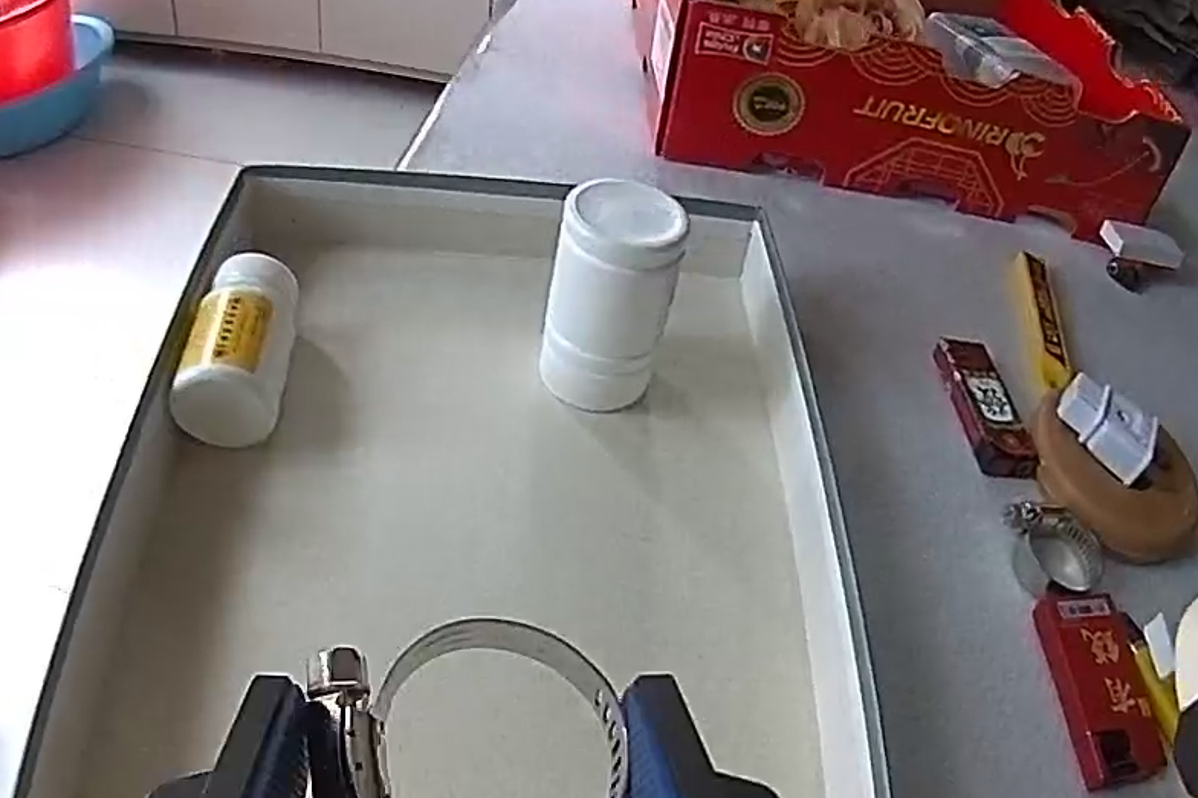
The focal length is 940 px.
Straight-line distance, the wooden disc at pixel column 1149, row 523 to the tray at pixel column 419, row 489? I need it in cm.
27.0
